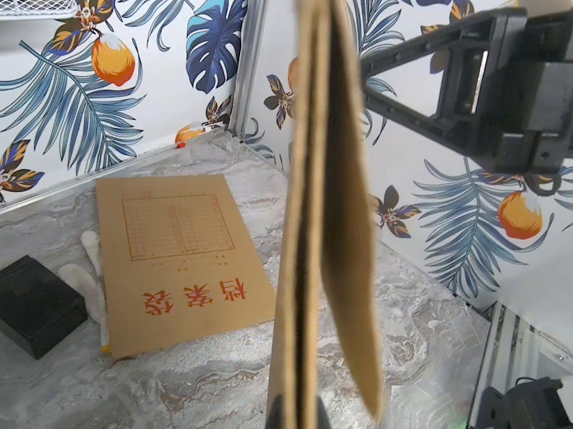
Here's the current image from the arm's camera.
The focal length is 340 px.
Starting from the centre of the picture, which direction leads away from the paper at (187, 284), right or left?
right
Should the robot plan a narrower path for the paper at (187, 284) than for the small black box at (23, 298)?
no
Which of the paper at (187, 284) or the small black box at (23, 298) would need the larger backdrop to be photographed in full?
the paper
